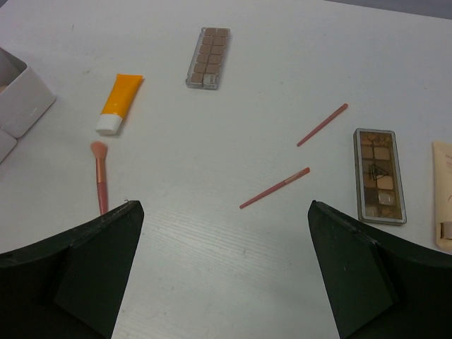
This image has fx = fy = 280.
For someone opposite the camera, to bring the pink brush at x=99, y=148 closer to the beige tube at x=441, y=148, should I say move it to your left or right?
left
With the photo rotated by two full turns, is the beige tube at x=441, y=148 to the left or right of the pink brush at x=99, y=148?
right
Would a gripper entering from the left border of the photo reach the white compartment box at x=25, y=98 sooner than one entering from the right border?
yes
